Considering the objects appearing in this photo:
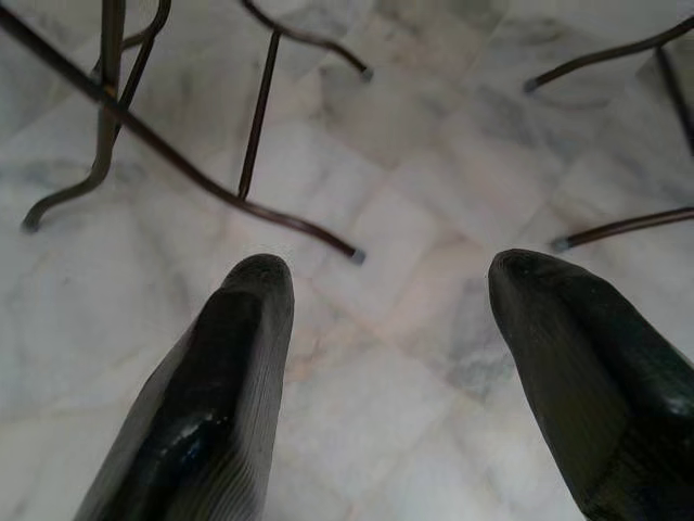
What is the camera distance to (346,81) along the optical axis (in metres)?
0.984

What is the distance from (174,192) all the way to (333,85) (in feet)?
1.387

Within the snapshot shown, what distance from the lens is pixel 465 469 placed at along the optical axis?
24.91 inches

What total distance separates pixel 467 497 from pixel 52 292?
0.796m

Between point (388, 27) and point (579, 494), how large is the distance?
3.830 feet

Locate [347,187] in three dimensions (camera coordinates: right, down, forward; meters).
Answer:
(-0.003, -0.138, 0.866)

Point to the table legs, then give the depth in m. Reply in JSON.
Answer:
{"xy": [255, 130], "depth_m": 0.767}

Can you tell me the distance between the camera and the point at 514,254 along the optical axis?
0.324 feet

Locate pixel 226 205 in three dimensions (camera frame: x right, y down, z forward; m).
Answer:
(-0.240, -0.100, 0.851)

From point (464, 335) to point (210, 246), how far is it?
1.596ft

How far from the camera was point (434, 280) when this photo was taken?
0.781 metres

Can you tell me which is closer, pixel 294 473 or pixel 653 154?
pixel 294 473

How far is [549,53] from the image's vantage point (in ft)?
3.331

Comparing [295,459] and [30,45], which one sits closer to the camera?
[30,45]

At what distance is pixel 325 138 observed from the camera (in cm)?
91.5

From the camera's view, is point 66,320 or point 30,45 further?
point 66,320

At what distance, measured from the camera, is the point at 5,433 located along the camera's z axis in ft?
2.252

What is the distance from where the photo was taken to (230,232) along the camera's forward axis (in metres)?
0.827
